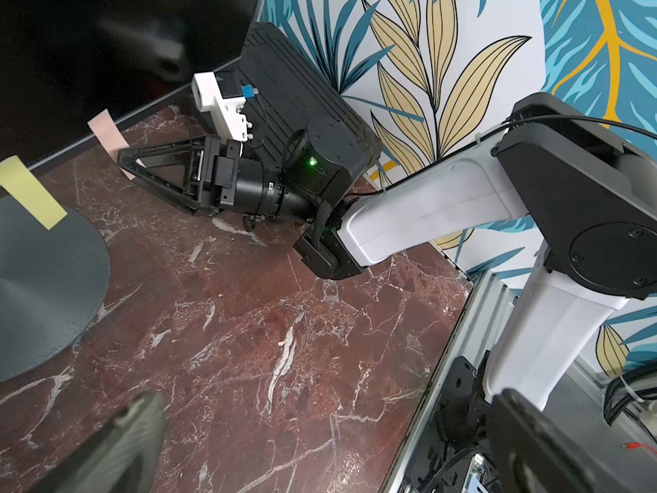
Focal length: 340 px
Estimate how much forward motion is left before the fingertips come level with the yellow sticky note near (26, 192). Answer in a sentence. Looking down the gripper's axis, the fingertips are behind the yellow sticky note near (26, 192) by 18.1 centimetres.
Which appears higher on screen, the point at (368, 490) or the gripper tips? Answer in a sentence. In the picture, the gripper tips appear higher than the point at (368, 490).
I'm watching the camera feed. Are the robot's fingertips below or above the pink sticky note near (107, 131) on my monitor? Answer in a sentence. The robot's fingertips appear below the pink sticky note near (107, 131) in the picture.
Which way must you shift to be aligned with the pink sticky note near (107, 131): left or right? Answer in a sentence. With respect to the fingers, the pink sticky note near (107, 131) is located on the left.
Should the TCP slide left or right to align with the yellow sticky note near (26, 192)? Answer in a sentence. To line up with the yellow sticky note near (26, 192), the gripper must shift left.
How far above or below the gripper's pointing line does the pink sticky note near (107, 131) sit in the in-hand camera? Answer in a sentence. The gripper's vertical error to the pink sticky note near (107, 131), expressed in its own frame, is 0.8 centimetres up.
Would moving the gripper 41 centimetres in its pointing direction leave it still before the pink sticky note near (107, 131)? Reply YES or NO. NO
